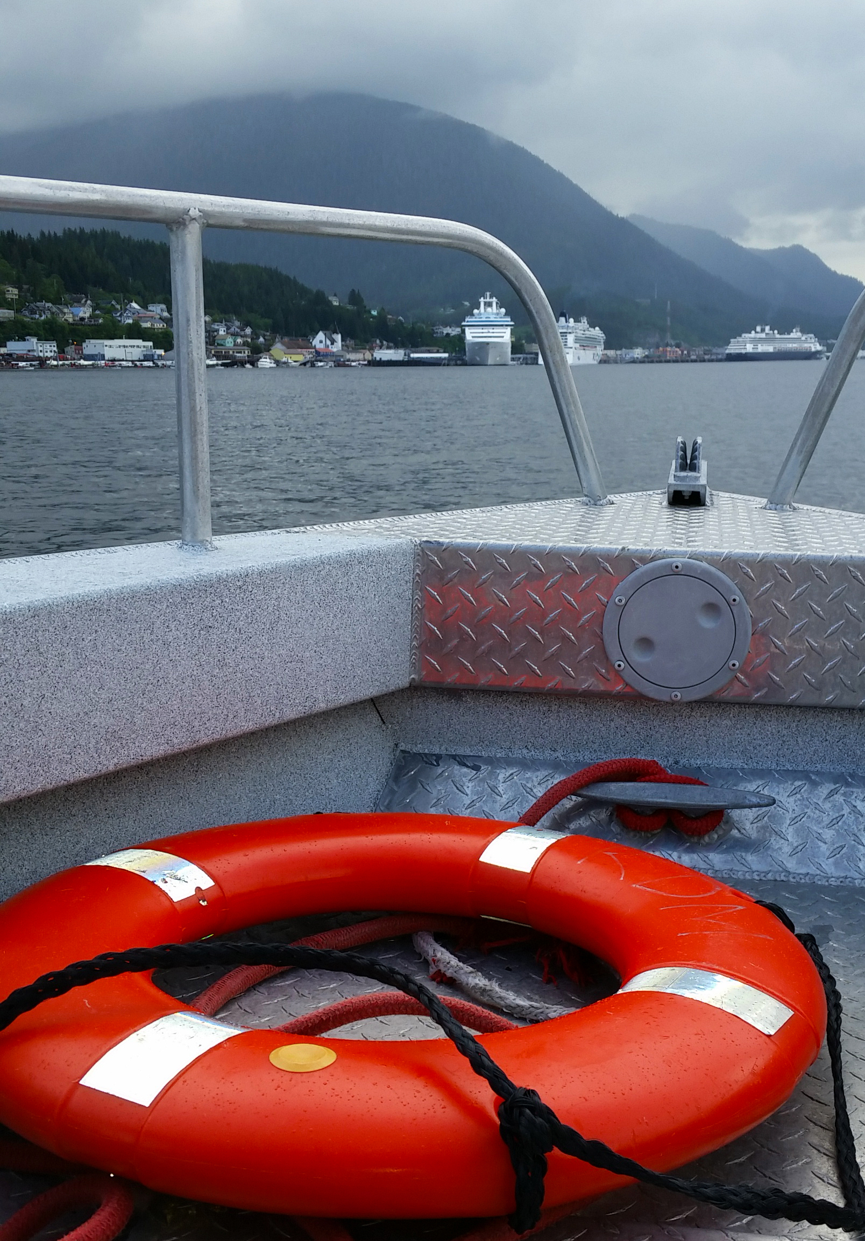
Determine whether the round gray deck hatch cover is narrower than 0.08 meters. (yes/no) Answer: No
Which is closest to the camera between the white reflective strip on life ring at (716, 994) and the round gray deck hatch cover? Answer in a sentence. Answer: Of the white reflective strip on life ring at (716, 994) and the round gray deck hatch cover, the one in front from the camera's view is the white reflective strip on life ring.
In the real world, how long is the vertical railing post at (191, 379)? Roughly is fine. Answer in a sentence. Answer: Based on the photo, the length of the vertical railing post at (191, 379) is estimated at 0.4 meters.
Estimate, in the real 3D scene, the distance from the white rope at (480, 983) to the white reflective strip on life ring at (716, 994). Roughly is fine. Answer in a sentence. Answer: The actual distance between the white rope at (480, 983) and the white reflective strip on life ring at (716, 994) is close to 0.3 meters.
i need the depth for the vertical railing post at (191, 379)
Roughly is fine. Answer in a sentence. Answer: The vertical railing post at (191, 379) lies at roughly 1.8 meters from the camera.
